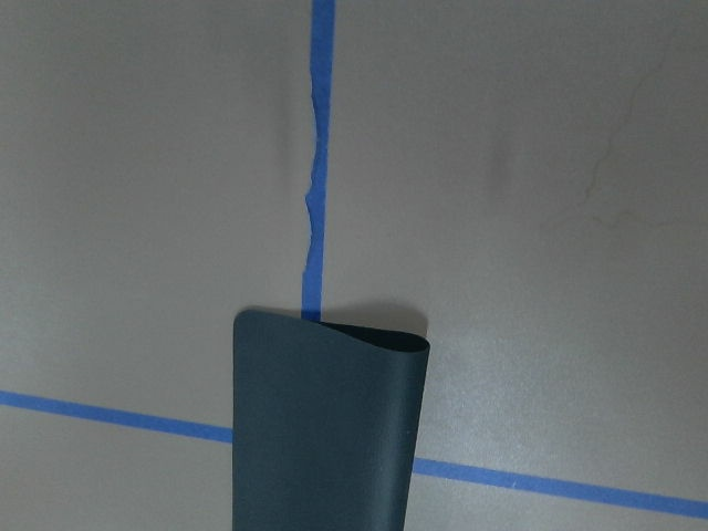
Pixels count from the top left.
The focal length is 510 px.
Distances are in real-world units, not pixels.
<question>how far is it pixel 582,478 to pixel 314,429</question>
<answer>About 139 millimeters.</answer>
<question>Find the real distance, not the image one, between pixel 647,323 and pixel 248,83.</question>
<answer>About 210 millimeters.</answer>
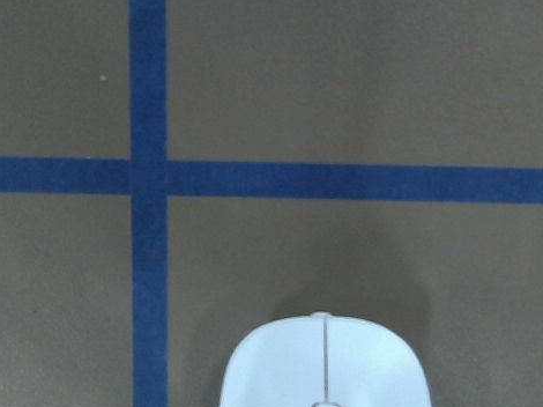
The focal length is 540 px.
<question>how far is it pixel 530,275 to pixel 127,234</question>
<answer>About 115 millimeters.</answer>
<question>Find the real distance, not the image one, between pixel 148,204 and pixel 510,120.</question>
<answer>About 103 millimeters.</answer>
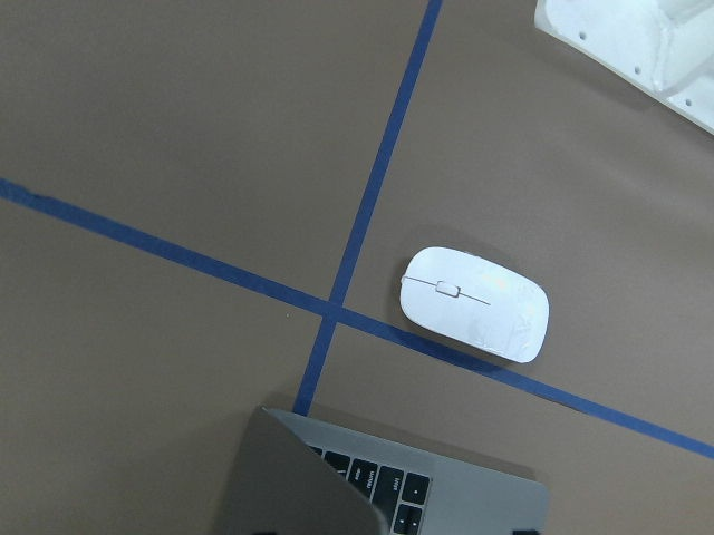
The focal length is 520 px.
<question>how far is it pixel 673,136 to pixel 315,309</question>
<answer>About 342 millimeters.</answer>
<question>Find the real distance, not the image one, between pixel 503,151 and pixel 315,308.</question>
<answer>About 186 millimeters.</answer>
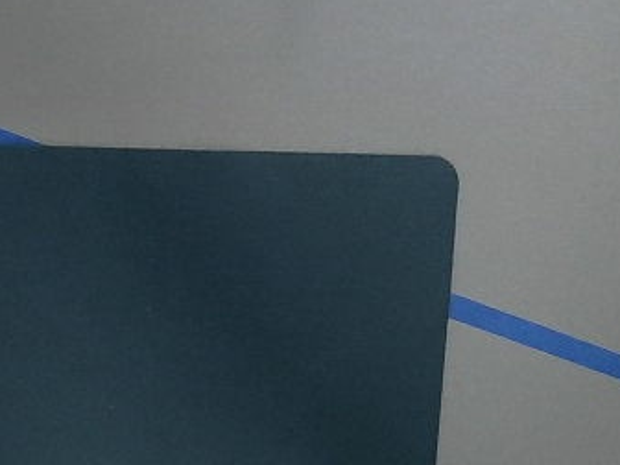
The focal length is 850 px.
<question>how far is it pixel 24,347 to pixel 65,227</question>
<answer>About 53 millimeters.</answer>
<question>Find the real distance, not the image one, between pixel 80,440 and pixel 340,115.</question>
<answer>About 169 millimeters.</answer>
